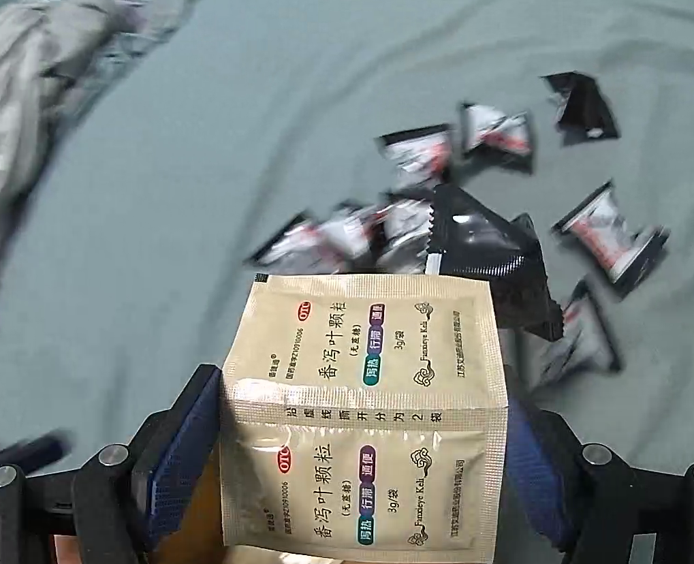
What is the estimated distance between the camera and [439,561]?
3.74 inches

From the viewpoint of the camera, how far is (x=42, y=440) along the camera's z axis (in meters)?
0.165

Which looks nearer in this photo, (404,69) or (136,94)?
(404,69)

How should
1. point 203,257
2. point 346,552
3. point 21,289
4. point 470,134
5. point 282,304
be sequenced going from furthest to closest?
point 21,289 → point 203,257 → point 470,134 → point 282,304 → point 346,552

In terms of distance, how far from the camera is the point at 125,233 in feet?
1.321

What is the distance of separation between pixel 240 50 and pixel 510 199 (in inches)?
16.38

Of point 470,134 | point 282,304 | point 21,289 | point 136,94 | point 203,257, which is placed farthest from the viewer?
point 136,94

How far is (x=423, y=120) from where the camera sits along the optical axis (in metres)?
0.323

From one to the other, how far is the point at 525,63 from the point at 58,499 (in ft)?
1.335

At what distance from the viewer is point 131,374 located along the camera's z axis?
323mm

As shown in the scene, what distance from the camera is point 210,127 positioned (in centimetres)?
42.5

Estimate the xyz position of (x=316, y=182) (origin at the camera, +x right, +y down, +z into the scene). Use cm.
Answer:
(-2.5, -8.1, 33.4)

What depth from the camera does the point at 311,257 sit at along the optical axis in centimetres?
27.9

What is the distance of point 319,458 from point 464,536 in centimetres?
4.5

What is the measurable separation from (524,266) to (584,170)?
181 mm

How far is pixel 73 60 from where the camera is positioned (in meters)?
0.568

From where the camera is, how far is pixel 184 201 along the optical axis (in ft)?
1.265

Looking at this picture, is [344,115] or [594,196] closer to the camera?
[594,196]

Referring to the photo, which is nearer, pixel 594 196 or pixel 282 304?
pixel 282 304

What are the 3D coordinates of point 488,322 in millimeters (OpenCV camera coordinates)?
(40, 12, 114)

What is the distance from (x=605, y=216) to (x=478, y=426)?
185 mm

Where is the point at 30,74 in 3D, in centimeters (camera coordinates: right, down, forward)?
(-57.9, -36.7, 53.2)

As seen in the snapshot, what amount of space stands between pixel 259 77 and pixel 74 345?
14.02 inches
